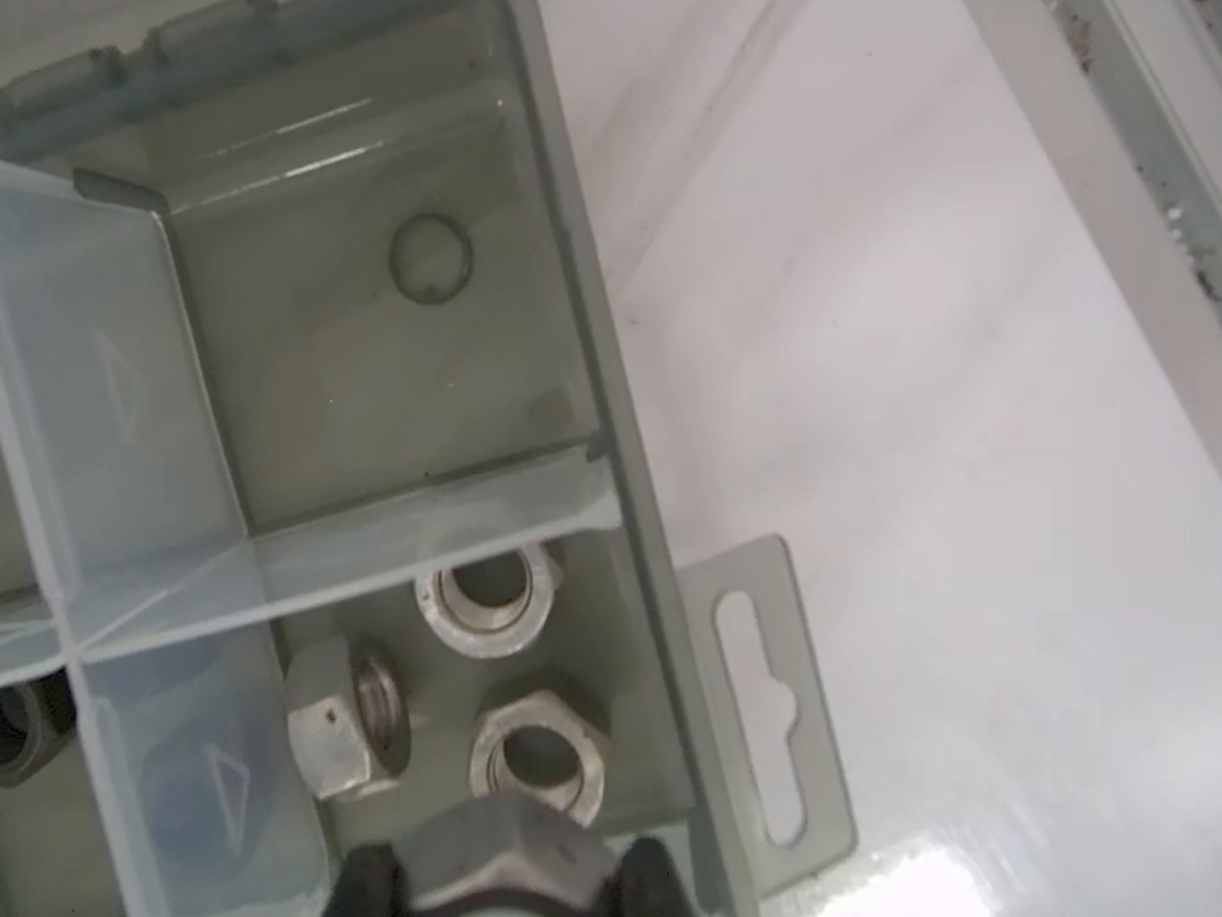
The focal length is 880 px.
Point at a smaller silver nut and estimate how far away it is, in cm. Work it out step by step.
Pixel: (540, 748)
Edge pixels: (476, 733), (606, 766)
Span in the image = √((606 − 476)² + (766 − 733)²) = 134 px
Physical span ≈ 2.4 cm
Distance from the camera = focal length × physical span / span in the image = 880 × 2.4 / 134 = 15.8 cm
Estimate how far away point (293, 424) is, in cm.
16.6
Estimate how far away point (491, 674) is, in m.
0.16
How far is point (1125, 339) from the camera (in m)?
0.15
